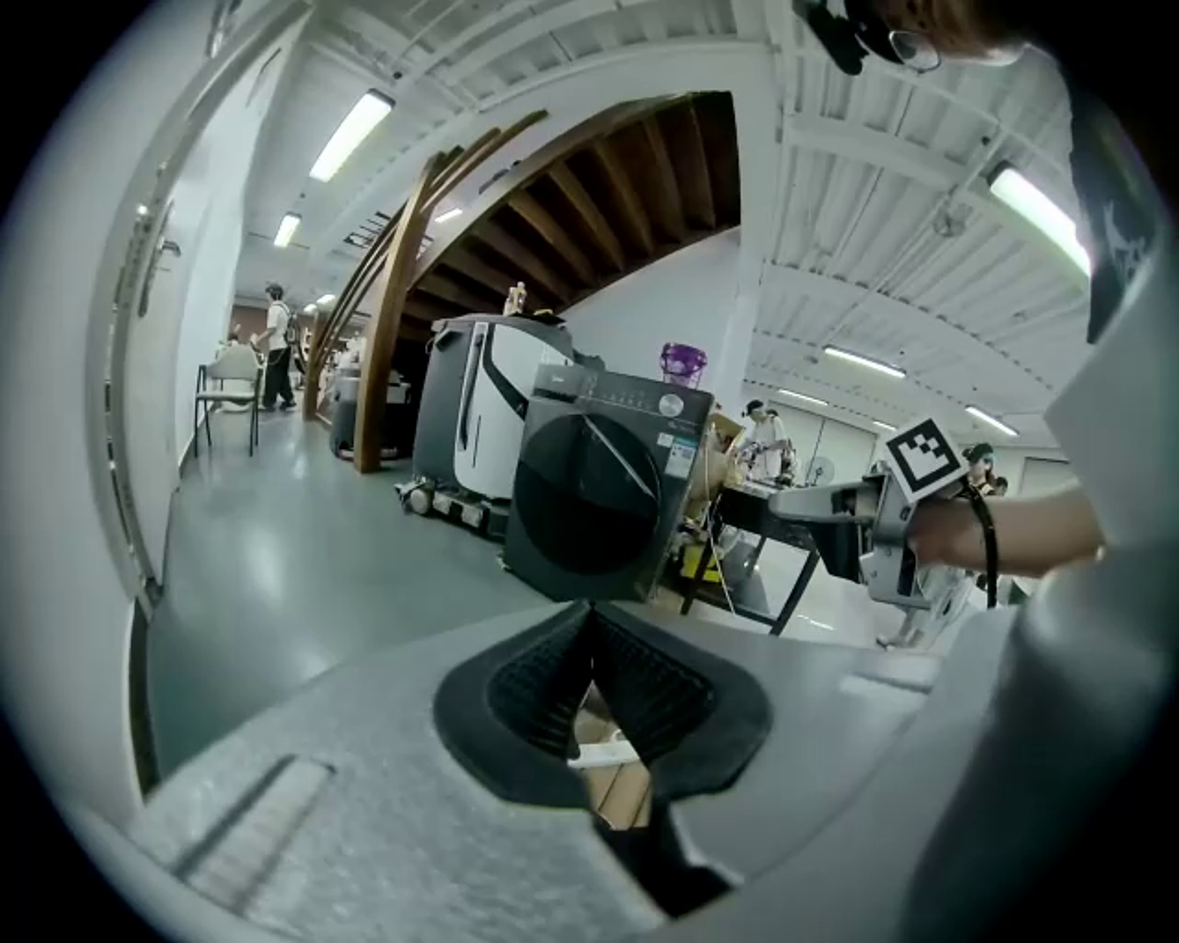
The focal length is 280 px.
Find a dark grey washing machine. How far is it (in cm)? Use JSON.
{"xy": [612, 442], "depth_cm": 79.8}
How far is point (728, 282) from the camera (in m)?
1.845
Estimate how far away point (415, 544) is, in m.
1.126
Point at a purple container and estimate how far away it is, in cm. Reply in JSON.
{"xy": [682, 361], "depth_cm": 89.9}
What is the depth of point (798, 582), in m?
0.991
